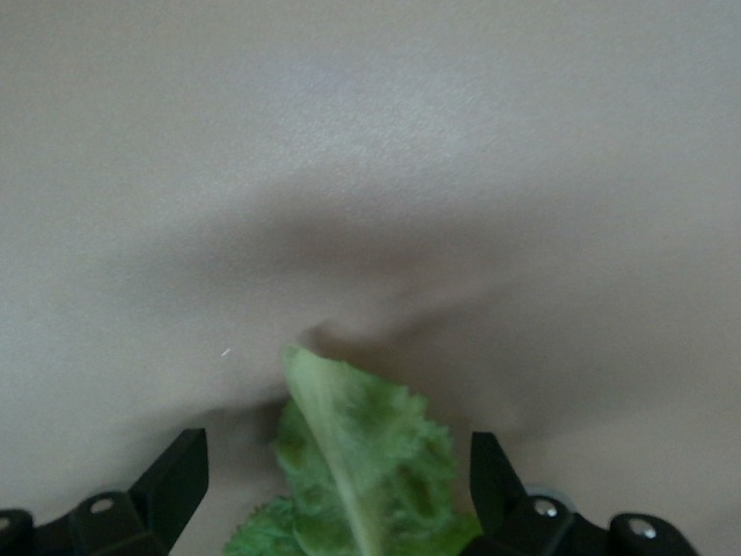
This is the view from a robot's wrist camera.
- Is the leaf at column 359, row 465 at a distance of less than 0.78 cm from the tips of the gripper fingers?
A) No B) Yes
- A
